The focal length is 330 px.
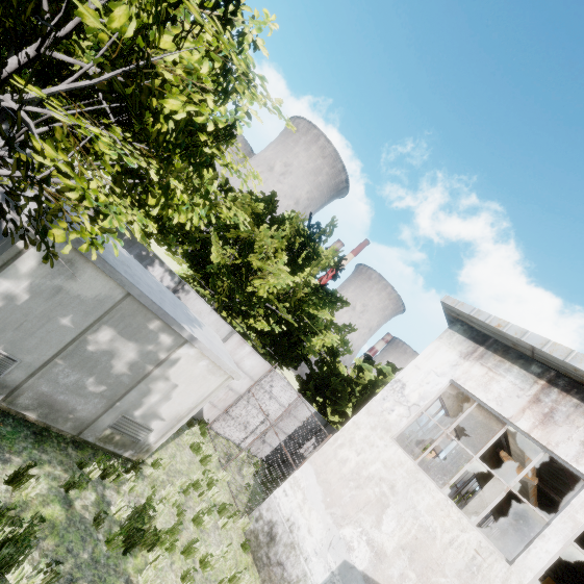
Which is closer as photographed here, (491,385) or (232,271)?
(491,385)

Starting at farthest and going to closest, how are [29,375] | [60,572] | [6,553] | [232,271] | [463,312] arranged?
[232,271] > [463,312] > [29,375] > [60,572] > [6,553]

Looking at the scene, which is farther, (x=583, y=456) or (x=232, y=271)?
(x=232, y=271)

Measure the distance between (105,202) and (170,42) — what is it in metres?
1.96

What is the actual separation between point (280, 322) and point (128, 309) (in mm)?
7815

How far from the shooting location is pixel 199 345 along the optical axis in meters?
7.74

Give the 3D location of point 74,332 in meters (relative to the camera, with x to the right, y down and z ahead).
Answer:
(-4.22, 0.80, 6.38)

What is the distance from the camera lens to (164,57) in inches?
144

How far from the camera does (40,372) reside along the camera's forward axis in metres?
6.37

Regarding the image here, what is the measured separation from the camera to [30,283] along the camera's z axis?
5.72 metres

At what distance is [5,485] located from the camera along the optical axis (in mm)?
5317

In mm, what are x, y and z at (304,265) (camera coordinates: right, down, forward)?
(515, -1079, 14227)

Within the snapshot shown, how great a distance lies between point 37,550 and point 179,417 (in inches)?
144

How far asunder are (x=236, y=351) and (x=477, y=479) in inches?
678

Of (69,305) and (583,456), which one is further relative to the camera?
(583,456)

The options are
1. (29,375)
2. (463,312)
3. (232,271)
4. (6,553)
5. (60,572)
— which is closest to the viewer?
(6,553)

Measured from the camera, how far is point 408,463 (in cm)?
933

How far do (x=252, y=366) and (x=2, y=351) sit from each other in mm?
9027

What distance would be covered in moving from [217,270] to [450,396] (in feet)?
34.1

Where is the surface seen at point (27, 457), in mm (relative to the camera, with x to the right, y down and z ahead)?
(-4893, 3070, 6021)

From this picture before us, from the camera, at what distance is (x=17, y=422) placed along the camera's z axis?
252 inches

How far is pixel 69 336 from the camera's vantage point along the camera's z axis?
6369mm

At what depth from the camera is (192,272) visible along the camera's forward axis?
46.5ft
